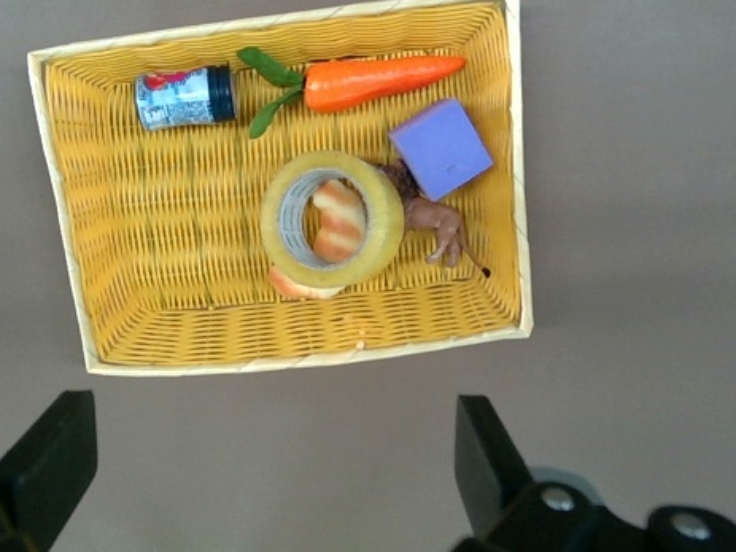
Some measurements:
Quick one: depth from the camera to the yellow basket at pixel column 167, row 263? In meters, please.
0.575m from the camera.
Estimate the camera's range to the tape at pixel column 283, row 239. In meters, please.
About 0.507m.
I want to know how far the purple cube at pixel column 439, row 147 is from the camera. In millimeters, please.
Its depth is about 498mm.
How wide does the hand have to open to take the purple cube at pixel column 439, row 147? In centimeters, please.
Maybe 6.1cm.
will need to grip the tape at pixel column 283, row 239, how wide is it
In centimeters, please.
The tape at pixel column 283, row 239: about 11.6cm.
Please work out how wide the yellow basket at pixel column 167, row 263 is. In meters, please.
0.383m wide.
